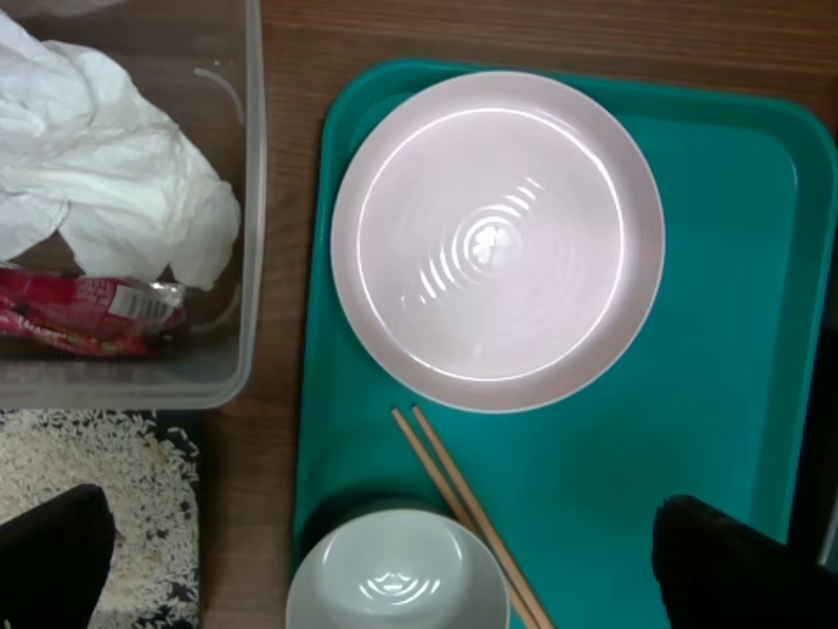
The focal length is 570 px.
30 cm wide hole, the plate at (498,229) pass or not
yes
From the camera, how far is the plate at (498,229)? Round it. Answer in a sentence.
The depth of the plate at (498,229) is 33 cm.
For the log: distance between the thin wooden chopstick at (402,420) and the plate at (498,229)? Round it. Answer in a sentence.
The thin wooden chopstick at (402,420) and the plate at (498,229) sit about 12 cm from each other.
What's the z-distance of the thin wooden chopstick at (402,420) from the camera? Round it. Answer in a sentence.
The z-distance from the camera to the thin wooden chopstick at (402,420) is 34 cm.
